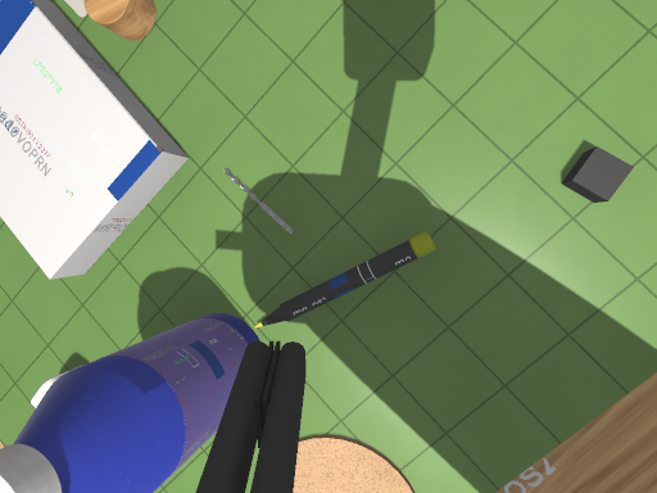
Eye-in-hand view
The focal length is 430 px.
1. Range to the marker at (x=352, y=279)?
That's 235 millimetres.
2. Range to the cube at (x=597, y=175)?
That's 199 millimetres.
3. Range to the cylinder at (x=123, y=16)?
That's 246 millimetres.
4. Range to the bottle at (x=130, y=414)?
That's 158 millimetres.
5. Range to the surface at (x=599, y=392)?
That's 220 millimetres.
6. Range to the box at (x=71, y=143)?
That's 253 millimetres.
